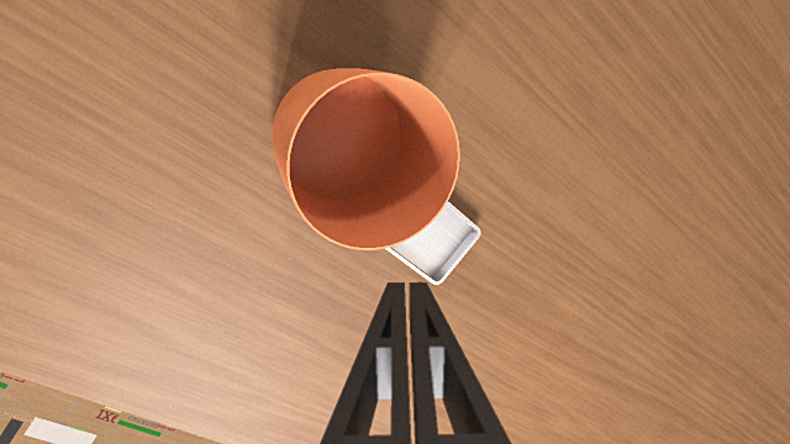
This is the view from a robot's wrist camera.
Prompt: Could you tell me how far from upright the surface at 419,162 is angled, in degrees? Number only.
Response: 3

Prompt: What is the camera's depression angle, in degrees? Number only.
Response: 62

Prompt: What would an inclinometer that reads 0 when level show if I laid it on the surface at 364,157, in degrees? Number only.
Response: 0

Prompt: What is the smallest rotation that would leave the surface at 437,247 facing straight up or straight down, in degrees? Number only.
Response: 0

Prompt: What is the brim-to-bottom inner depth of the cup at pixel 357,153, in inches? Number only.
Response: 2.8

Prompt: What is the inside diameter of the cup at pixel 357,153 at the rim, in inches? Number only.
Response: 3.2

